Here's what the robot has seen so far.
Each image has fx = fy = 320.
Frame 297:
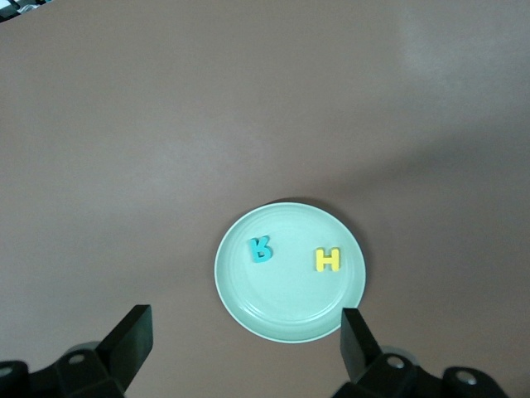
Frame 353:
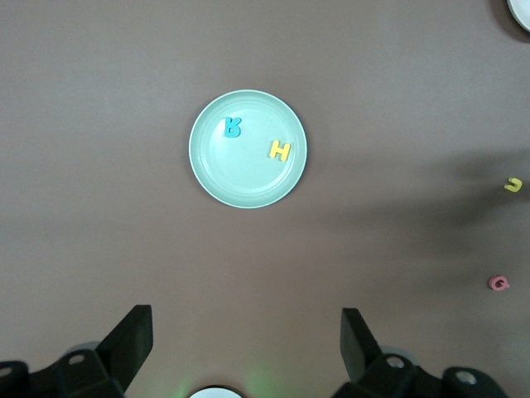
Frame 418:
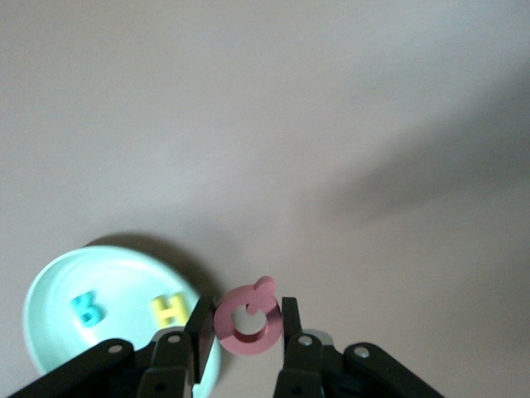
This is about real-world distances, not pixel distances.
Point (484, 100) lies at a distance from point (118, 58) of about 11.9 inches.
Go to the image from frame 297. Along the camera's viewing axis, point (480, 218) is 16.2 inches out.
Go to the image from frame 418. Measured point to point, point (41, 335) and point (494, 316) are 17.4 inches apart.
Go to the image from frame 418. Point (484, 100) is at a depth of 9.6 inches.
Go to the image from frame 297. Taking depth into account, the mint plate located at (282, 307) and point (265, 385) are 5.6 inches apart.
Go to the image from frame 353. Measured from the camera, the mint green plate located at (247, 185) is 22.8 inches away.
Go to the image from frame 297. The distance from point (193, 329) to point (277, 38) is 16.8 inches.
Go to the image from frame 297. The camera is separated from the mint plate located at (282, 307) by 18.0 inches.
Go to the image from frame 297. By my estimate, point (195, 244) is 18.1 inches from the camera.
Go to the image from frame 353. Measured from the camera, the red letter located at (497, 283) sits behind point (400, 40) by 4.5 inches.
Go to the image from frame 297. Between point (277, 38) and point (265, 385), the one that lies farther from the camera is point (265, 385).
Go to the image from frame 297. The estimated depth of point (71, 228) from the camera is 18.7 inches.
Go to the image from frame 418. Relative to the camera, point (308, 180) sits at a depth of 10.9 inches.
